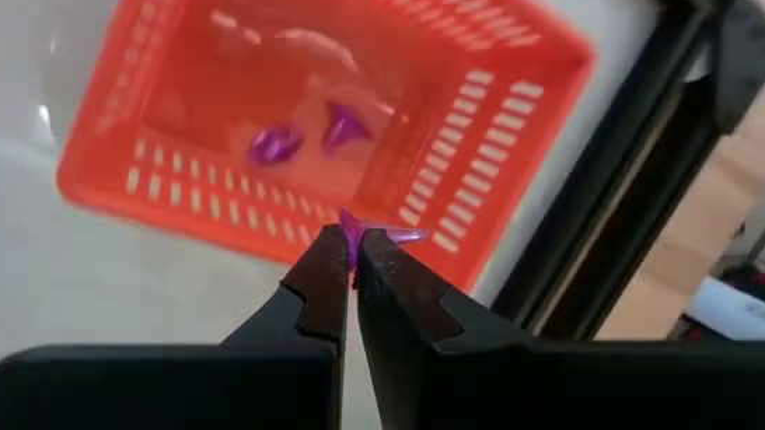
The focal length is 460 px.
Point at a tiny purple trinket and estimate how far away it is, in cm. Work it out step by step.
Position in the image: (278, 143)
Endpoints: (251, 145), (301, 145)
Span in pixels = 301 - 251 = 50 px
Actual span ~ 2.2 cm
Depth = focal length * actual span / span in pixels = 460 * 2.2 / 50 = 20.2 cm
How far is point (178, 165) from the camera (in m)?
0.170
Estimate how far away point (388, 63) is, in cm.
20.1
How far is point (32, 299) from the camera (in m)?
0.187
